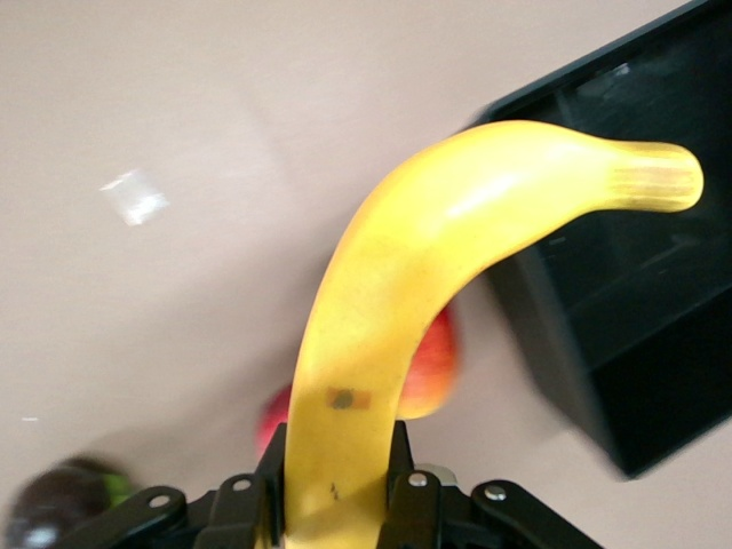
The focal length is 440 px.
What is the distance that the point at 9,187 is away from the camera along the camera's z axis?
271 millimetres

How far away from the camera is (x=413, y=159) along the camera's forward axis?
0.123m

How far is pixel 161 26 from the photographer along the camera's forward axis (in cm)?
27.4

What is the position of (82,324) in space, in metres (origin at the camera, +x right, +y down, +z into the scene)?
(-0.190, 0.030, 0.291)

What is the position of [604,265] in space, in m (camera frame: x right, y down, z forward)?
(0.191, -0.011, 0.358)

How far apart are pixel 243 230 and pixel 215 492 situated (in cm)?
20.6

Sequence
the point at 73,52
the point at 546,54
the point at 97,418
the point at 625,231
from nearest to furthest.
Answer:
the point at 73,52
the point at 97,418
the point at 546,54
the point at 625,231

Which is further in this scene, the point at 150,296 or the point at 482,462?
the point at 482,462

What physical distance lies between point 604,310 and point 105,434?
1.283ft

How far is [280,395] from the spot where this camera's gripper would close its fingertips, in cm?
16.9

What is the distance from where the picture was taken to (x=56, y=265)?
0.283 m

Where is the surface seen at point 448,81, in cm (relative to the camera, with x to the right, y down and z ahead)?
(5.6, -14.0, 31.2)

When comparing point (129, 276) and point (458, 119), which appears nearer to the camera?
point (129, 276)

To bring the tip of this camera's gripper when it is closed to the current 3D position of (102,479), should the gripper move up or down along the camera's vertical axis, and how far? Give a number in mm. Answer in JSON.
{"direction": "down", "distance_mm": 71}

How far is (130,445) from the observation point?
1.013 ft

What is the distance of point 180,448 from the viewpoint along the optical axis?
1.037 ft

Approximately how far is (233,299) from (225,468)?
0.418ft

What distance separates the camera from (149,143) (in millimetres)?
282

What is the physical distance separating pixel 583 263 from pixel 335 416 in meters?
0.300

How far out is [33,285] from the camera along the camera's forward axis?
0.282 m

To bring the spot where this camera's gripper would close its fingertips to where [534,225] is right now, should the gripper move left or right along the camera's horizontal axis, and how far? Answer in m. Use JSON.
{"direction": "right", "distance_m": 0.055}

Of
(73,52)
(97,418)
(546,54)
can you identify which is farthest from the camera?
(546,54)

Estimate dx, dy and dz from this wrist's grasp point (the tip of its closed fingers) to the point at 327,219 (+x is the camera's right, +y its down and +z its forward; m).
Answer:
(-0.019, -0.105, 0.147)

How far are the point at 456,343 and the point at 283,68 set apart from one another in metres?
0.217

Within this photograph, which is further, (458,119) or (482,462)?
(482,462)

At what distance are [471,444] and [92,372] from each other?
28.8cm

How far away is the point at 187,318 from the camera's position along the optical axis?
0.303 metres
